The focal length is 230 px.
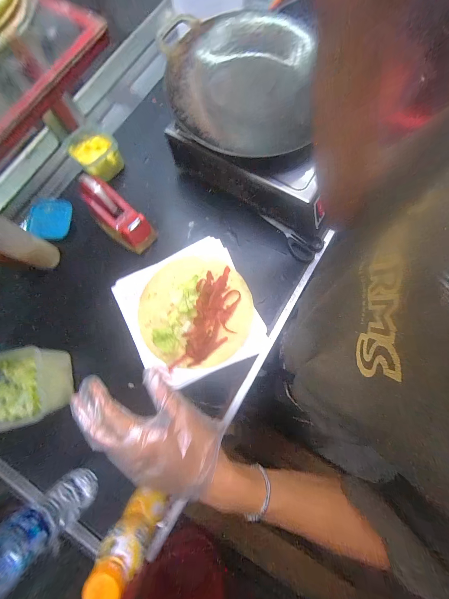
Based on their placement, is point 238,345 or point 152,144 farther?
point 152,144

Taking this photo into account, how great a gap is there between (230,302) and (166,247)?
28.6 cm

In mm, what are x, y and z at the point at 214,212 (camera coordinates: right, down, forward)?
(-25, -210, 547)

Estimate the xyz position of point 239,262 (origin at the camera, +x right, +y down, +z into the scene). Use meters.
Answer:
(0.034, -0.085, 0.519)

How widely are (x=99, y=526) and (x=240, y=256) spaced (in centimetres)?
58.6

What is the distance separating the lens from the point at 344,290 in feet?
1.614

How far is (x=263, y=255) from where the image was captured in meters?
0.522

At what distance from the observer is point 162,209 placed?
0.618 m

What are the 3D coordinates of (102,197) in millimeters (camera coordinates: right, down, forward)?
(-245, -204, 453)

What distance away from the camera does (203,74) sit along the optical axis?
1.394 feet

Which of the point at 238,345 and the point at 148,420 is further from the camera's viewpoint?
the point at 238,345

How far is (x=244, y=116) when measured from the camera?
0.457 meters

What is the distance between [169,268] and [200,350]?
0.195 m

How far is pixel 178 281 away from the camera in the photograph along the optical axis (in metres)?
0.502

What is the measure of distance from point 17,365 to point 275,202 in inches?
25.50

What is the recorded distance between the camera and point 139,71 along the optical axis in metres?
0.618

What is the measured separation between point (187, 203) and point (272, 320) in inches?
14.48

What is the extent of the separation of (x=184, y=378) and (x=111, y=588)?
275 millimetres

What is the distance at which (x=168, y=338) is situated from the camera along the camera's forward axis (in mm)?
484

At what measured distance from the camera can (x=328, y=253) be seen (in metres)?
0.515

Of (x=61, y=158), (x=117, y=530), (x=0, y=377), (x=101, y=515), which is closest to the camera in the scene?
(x=117, y=530)

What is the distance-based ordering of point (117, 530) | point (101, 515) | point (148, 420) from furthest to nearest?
point (101, 515)
point (117, 530)
point (148, 420)
